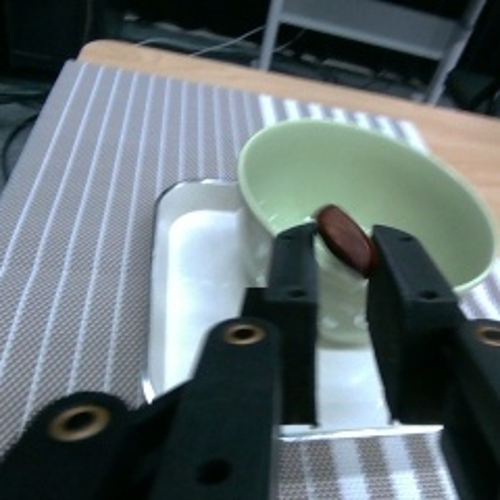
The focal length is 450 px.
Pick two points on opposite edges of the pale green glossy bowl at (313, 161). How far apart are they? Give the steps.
Physical size ≈ 12.0 cm
Edge pixels: (239, 157), (498, 238)
Apparent size = sqrt((498 - 239)^2 + (238 - 157)^2) = 271 px
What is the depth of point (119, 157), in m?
0.282
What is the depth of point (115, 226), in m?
0.239
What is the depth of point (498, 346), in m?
0.068
